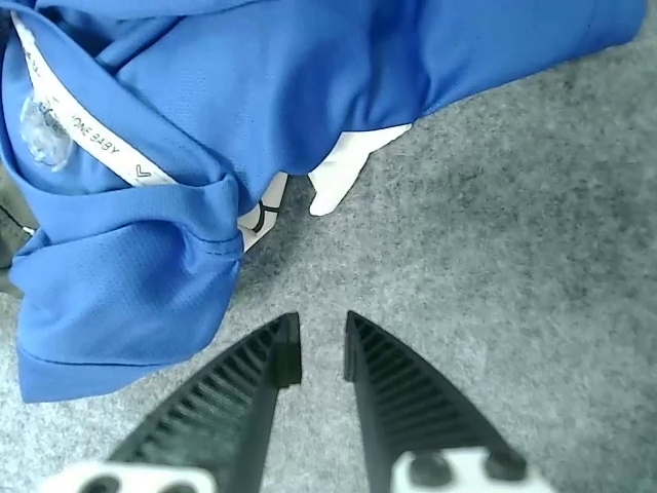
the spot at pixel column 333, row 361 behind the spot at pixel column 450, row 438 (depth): 13.2 cm.
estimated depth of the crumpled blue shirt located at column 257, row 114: 15.6 cm.
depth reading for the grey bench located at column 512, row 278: 19.6 cm.
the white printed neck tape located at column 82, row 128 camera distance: 16.0 cm.
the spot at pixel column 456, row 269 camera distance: 20.2 cm.
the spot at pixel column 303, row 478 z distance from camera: 22.0 cm.
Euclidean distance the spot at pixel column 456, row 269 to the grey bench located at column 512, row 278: 2.3 cm.
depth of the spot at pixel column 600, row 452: 18.9 cm.
